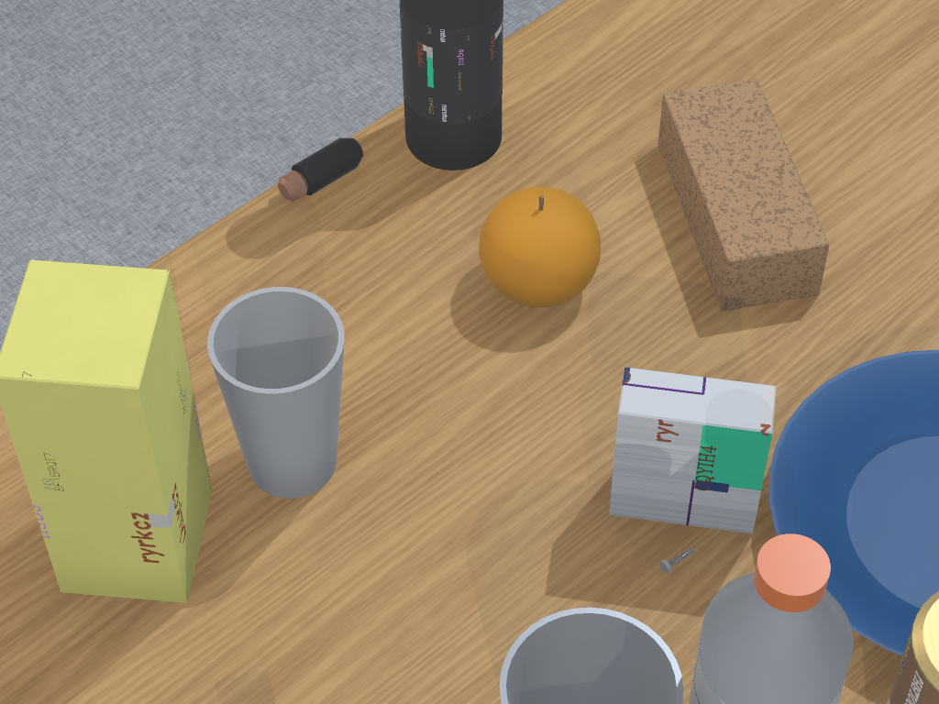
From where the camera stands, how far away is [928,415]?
107.6 centimetres

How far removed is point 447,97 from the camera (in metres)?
1.156

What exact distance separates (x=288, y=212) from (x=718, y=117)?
0.263 m

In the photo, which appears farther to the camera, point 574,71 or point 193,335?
point 574,71

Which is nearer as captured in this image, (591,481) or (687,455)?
(687,455)

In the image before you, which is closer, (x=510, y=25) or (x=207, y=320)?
(x=207, y=320)

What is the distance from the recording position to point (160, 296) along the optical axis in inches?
35.57

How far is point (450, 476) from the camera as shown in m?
1.063

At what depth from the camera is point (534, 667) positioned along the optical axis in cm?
90.6

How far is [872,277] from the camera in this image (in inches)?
45.24

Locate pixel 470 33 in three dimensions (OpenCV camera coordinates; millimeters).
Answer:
(1, -181, 1119)

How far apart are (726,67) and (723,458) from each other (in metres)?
0.360

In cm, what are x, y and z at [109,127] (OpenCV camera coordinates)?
(-44.0, -27.4, 240.0)

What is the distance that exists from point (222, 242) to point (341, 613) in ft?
0.878

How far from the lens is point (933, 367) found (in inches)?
42.54

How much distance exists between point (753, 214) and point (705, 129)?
0.235 ft

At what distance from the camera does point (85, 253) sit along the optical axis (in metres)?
2.274
